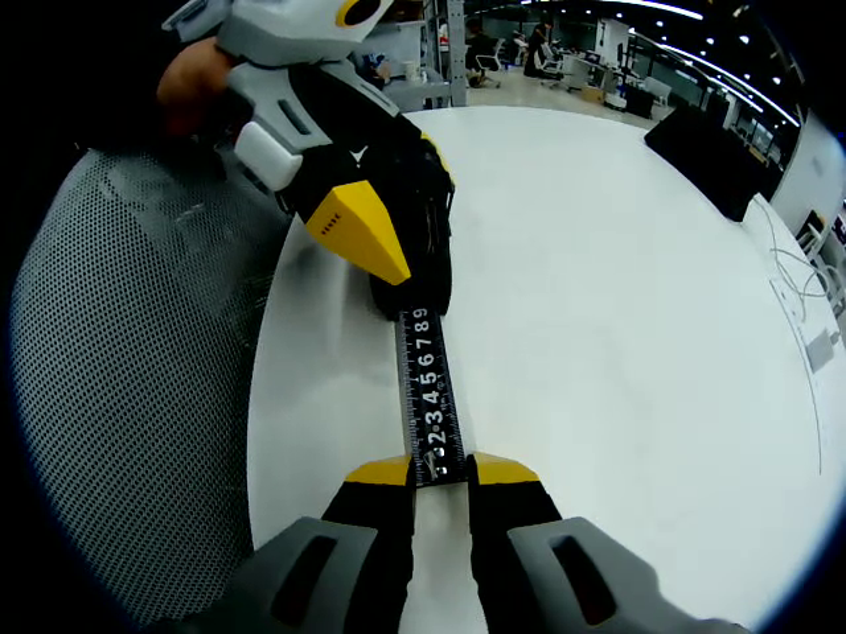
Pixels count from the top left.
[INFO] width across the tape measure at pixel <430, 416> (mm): 25
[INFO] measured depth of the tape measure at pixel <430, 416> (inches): 5
